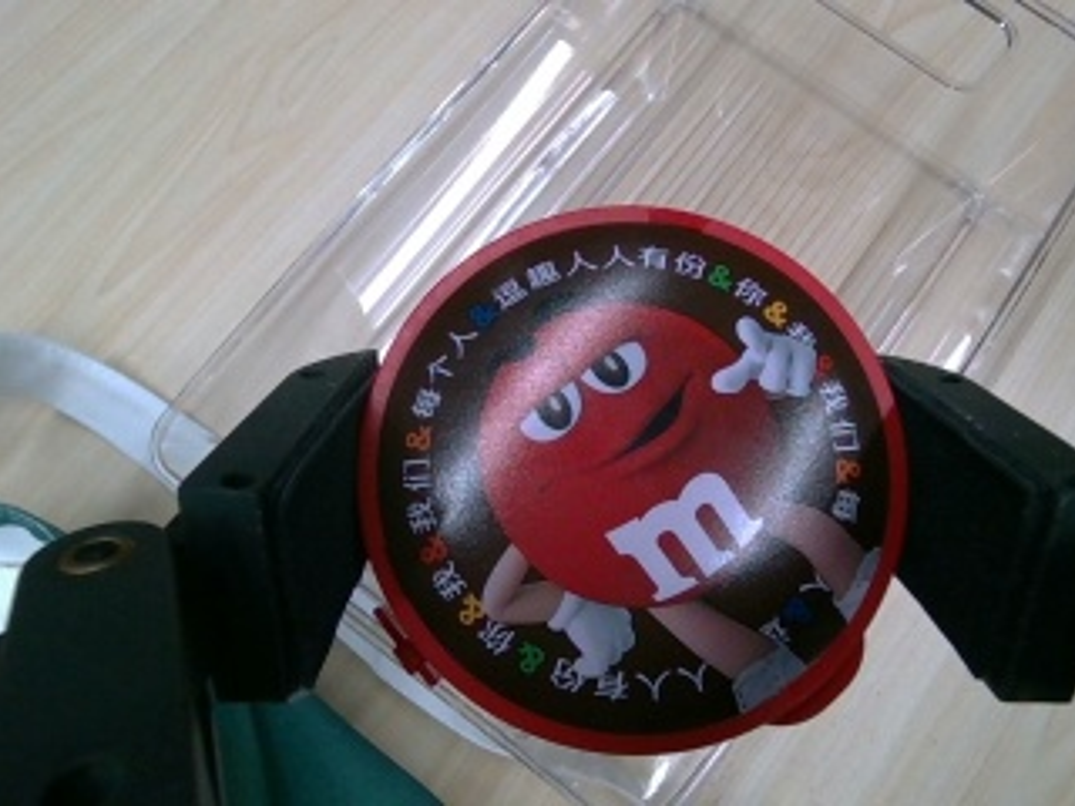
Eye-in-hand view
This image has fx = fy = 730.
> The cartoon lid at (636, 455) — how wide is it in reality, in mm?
Looks like 66 millimetres.
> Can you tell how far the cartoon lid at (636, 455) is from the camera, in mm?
Roughly 87 millimetres from the viewpoint.
